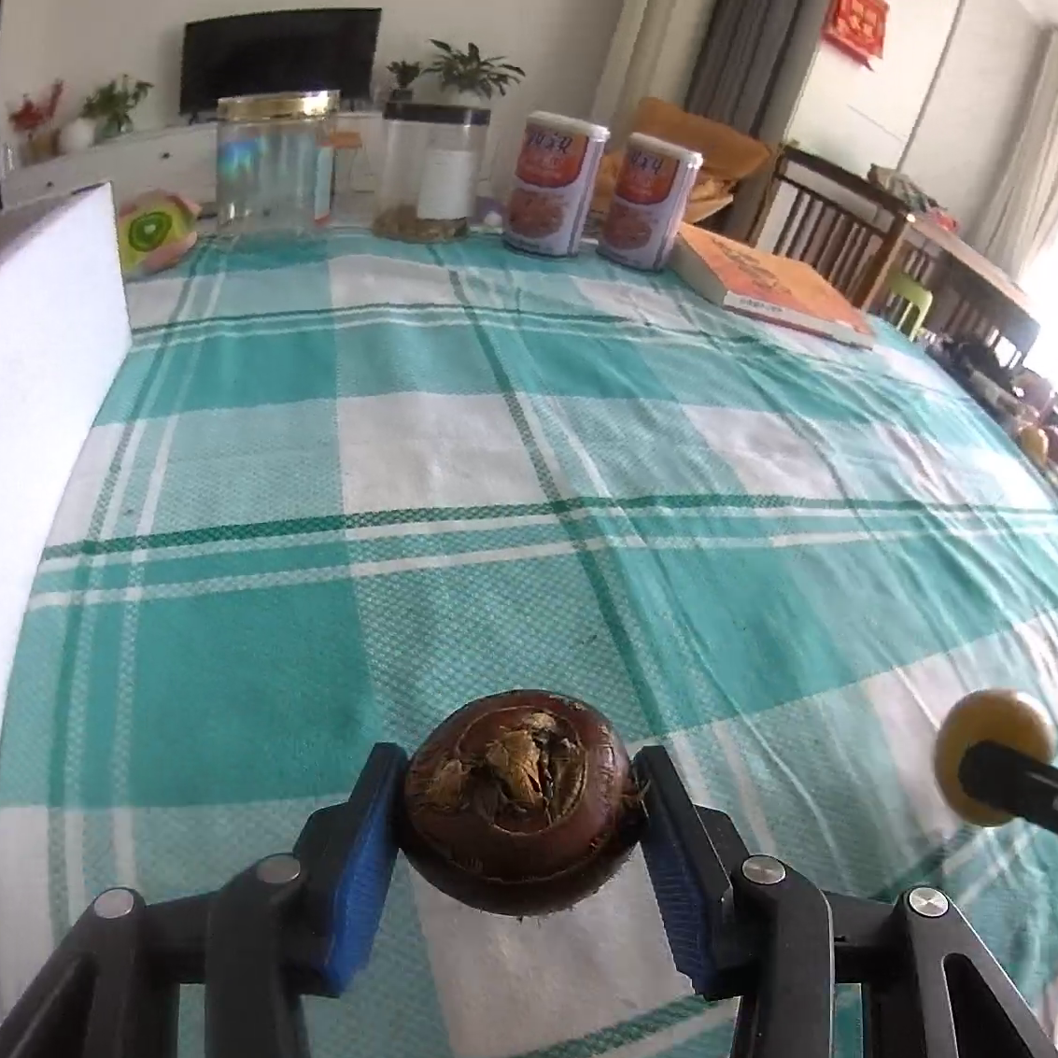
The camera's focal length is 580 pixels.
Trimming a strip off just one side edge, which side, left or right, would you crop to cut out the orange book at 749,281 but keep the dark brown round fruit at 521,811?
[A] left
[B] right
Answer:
B
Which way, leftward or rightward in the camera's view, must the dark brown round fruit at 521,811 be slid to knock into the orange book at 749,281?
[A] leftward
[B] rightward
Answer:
B
